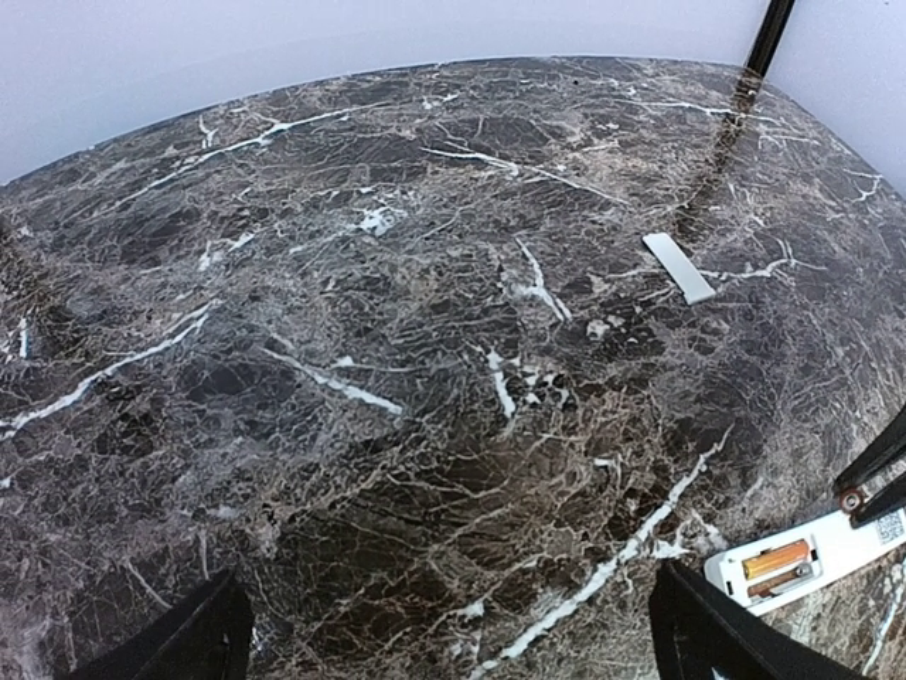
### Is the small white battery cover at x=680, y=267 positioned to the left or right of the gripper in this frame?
Right.

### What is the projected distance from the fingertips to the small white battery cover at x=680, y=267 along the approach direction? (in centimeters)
Approximately 24 centimeters.

